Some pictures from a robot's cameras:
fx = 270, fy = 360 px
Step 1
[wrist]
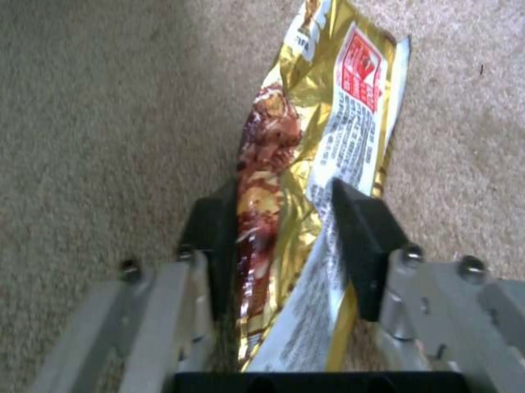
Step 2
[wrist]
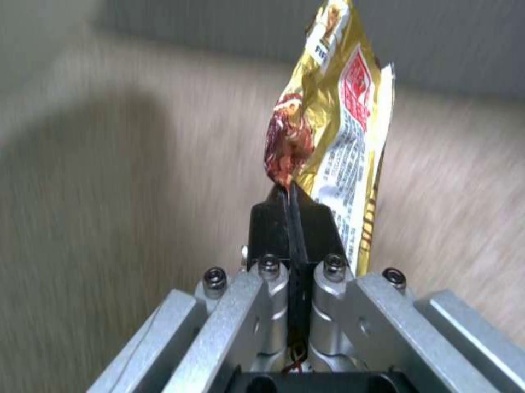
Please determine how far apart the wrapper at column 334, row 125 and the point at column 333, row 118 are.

~0.3 centimeters

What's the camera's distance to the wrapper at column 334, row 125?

The camera is 15.3 centimeters from the wrapper at column 334, row 125.

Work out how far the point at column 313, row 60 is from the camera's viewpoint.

Estimated at 14.5 centimeters.

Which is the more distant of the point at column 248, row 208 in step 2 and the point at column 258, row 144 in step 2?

the point at column 258, row 144 in step 2

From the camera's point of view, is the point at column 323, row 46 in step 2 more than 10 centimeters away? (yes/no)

yes

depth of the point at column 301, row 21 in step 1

Roughly 14.0 centimeters from the viewpoint.

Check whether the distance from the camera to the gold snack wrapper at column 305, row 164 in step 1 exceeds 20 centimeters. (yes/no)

no

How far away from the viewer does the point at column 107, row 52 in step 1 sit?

The camera is 18.3 centimeters from the point at column 107, row 52 in step 1.

